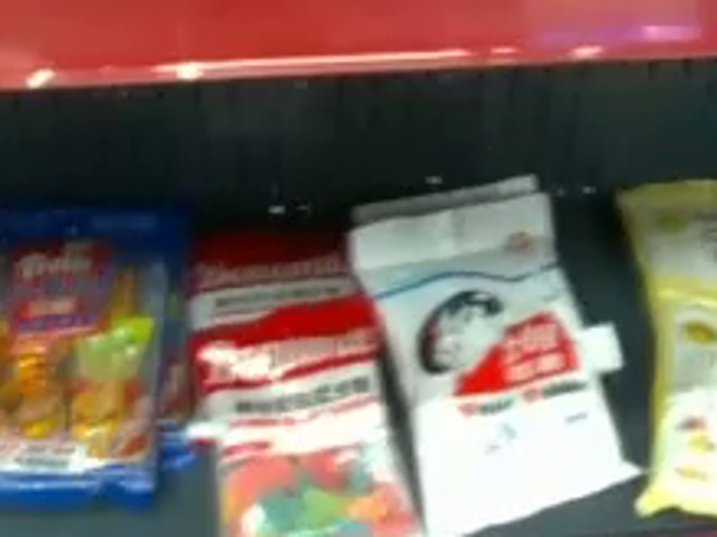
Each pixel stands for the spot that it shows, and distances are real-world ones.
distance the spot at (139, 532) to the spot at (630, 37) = 42.5 centimetres.
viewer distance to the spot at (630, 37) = 34.3 centimetres.
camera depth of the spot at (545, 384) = 67.1 centimetres.
